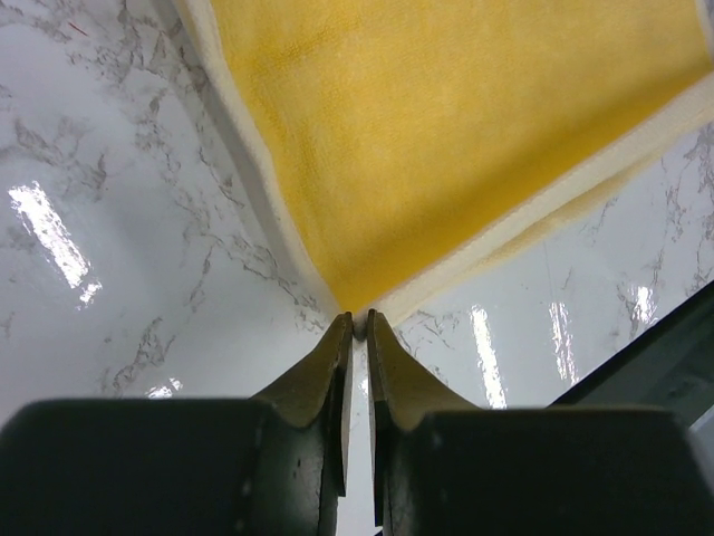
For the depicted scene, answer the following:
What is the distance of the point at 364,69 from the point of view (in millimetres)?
162

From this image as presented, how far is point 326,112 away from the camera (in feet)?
0.53

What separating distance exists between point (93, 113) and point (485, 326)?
0.643ft

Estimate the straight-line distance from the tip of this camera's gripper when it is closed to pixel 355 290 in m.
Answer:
0.04

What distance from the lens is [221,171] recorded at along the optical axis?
15.5cm

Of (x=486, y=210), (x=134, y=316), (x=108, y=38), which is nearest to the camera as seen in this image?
(x=108, y=38)

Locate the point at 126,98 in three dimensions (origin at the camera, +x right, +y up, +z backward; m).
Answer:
(-0.075, 0.054, -0.136)

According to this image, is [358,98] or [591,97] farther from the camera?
[591,97]

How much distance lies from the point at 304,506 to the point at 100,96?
134 millimetres

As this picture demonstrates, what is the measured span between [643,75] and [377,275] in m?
0.18

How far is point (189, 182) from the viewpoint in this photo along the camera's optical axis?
0.15 m

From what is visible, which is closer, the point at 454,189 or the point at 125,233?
the point at 125,233

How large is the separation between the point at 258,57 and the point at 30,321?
0.11 meters

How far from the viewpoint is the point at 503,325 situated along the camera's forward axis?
24.0 centimetres

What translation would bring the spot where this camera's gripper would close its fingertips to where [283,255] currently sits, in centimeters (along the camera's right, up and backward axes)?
(-3.0, 2.4, -2.3)

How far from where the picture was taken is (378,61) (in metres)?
0.16

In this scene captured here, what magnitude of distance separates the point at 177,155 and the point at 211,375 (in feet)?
0.27

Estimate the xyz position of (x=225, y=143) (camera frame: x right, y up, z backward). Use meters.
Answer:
(-0.048, 0.044, -0.153)

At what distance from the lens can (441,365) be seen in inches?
8.91

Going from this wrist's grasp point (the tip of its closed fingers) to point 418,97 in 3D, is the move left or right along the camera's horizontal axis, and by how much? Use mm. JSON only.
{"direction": "right", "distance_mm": 24}

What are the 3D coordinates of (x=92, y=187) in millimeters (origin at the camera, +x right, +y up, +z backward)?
(-86, 26, -138)

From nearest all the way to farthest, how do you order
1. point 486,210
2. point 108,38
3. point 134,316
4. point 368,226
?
point 108,38
point 134,316
point 368,226
point 486,210

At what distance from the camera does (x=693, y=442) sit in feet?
0.11

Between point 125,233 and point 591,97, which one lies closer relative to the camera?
point 125,233

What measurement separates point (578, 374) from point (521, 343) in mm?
65

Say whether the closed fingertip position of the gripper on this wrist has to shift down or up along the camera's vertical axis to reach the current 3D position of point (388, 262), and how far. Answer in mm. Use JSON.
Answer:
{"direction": "up", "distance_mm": 22}

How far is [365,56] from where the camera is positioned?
16.1 centimetres
